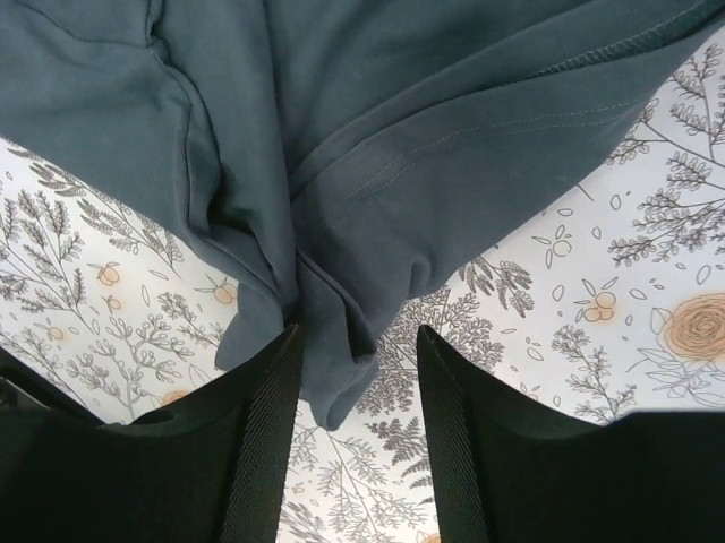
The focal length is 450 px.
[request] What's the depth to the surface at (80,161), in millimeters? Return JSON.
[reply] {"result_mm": 209}
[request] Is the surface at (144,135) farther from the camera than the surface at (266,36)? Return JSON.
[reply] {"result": true}
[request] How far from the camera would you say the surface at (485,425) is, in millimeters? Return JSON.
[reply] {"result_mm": 69}
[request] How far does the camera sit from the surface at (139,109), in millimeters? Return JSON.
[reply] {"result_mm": 192}
